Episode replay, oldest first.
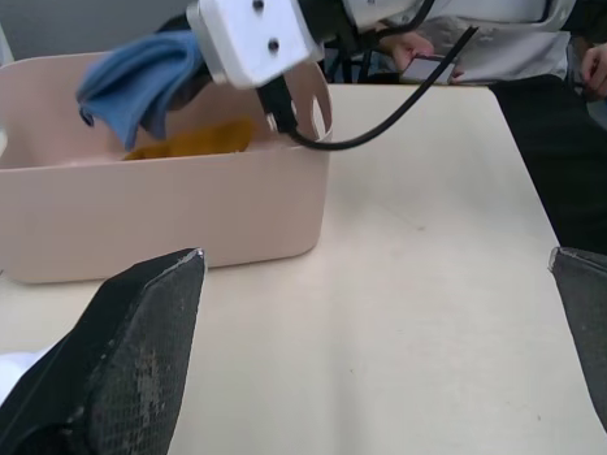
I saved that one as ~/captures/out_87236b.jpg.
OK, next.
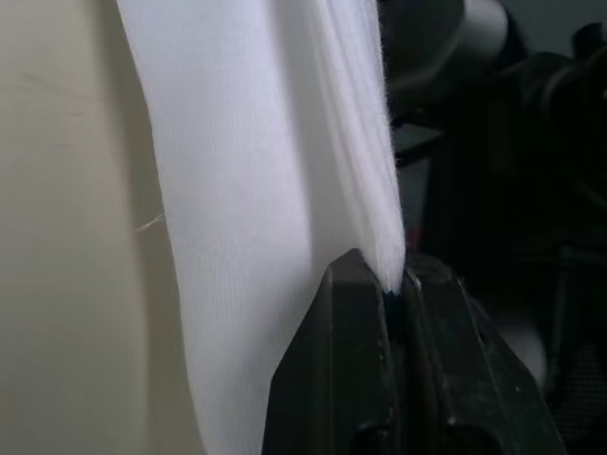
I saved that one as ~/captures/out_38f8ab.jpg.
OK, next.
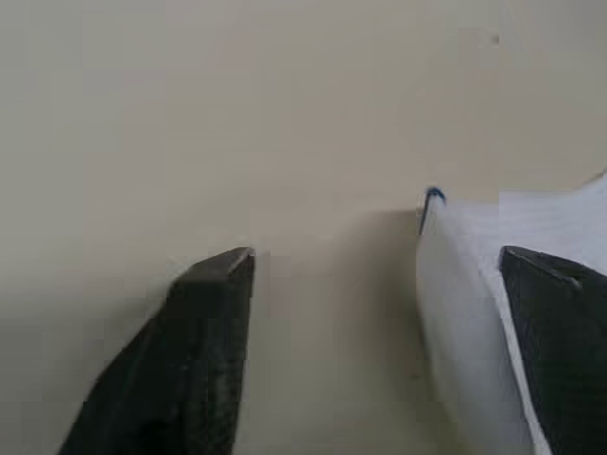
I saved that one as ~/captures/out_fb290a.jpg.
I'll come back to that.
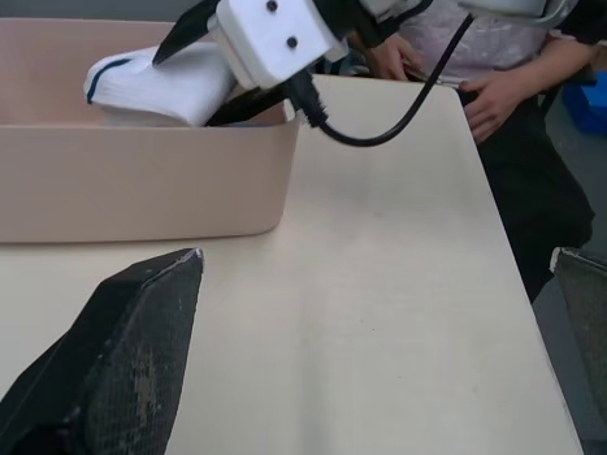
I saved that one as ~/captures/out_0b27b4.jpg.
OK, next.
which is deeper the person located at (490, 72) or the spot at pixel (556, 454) The person located at (490, 72)
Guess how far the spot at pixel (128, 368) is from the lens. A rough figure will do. 66 millimetres
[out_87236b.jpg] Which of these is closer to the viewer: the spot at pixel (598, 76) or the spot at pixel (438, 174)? The spot at pixel (438, 174)
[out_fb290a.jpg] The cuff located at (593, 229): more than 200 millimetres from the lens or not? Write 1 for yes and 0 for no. 0
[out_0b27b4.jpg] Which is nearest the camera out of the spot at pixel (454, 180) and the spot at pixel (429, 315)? The spot at pixel (429, 315)
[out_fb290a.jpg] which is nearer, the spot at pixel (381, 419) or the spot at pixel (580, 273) The spot at pixel (580, 273)
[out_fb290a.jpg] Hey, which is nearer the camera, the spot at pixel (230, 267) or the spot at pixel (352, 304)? The spot at pixel (230, 267)
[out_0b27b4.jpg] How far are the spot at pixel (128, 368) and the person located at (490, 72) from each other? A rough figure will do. 924 millimetres
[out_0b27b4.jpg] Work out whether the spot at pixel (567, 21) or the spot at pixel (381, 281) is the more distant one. The spot at pixel (381, 281)
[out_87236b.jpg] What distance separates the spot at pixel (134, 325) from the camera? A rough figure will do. 69 millimetres
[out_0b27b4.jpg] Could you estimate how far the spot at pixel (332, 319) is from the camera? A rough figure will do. 333 millimetres
